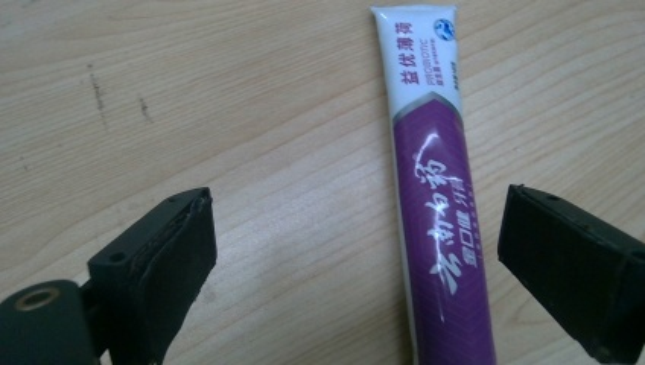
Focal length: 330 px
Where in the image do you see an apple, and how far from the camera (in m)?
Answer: This image doesn't seem to have an apple in it.
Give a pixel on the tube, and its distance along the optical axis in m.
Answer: 437,189, 0.135m
